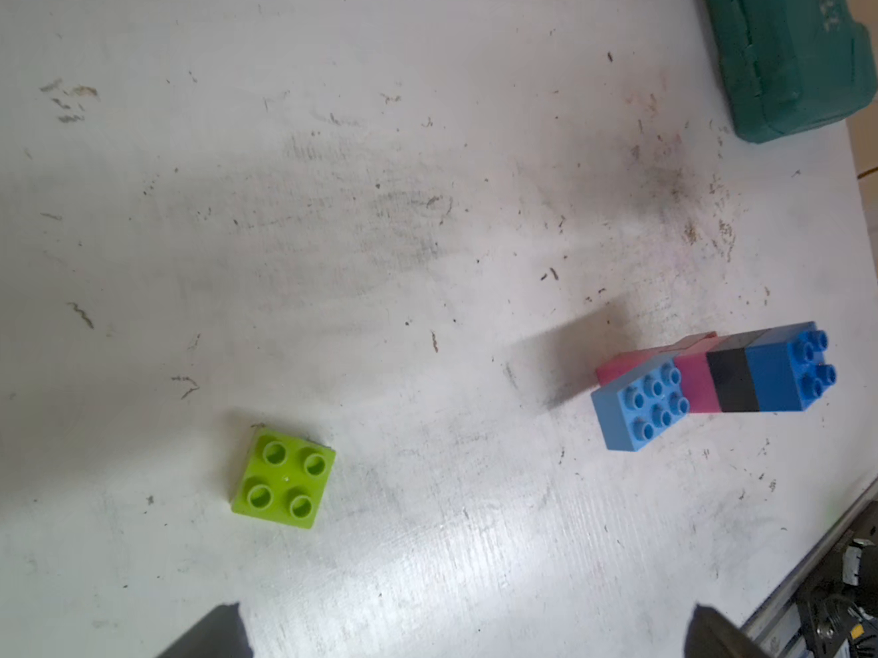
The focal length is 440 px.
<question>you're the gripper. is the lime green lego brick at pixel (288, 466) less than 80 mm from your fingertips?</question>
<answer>no</answer>
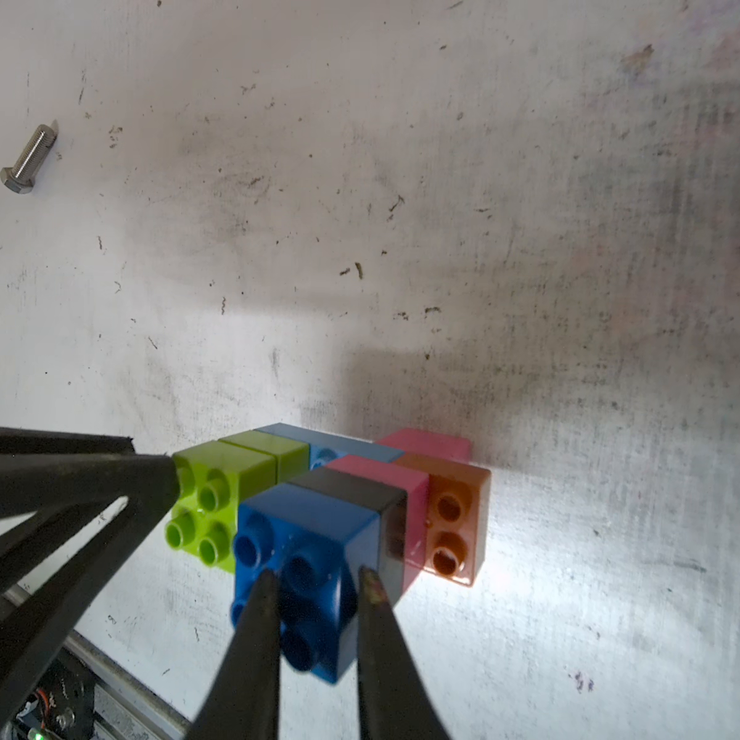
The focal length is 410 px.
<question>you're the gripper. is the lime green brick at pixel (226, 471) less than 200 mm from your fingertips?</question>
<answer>yes</answer>
